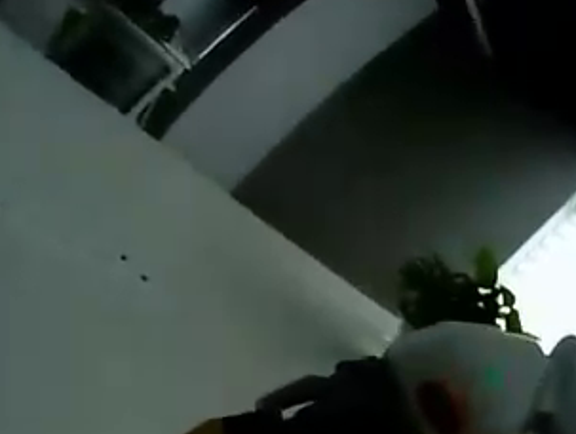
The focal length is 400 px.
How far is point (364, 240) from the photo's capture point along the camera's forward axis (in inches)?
110.33

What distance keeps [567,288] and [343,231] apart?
1.615m

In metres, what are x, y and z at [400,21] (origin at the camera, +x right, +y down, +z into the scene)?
(0.779, -1.578, 2.849)

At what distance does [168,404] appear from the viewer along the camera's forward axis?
0.189m

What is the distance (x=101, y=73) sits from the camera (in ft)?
4.446

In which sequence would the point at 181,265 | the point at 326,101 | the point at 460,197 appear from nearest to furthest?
1. the point at 181,265
2. the point at 460,197
3. the point at 326,101

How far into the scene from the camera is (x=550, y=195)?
2.177 metres

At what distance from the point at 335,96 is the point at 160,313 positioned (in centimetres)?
337.3

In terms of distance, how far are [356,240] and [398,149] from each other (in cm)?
78.8

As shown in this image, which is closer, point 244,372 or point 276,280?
point 244,372

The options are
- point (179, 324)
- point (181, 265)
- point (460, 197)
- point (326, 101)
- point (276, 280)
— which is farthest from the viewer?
point (326, 101)

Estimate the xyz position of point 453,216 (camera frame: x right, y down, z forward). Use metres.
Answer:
(1.080, -0.024, 2.495)

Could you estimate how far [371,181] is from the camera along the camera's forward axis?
298.3cm

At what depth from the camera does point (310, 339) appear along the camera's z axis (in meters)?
0.436

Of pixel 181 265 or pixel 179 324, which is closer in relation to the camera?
pixel 179 324

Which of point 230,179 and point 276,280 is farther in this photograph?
point 230,179

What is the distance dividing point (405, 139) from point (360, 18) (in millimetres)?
1025

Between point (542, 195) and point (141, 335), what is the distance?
2618mm

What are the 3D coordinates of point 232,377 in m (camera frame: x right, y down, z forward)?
(-0.041, 0.106, 0.256)

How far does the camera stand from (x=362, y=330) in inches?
26.00

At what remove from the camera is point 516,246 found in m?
2.170

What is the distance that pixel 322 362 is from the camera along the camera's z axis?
0.401 m

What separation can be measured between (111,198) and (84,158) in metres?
0.057
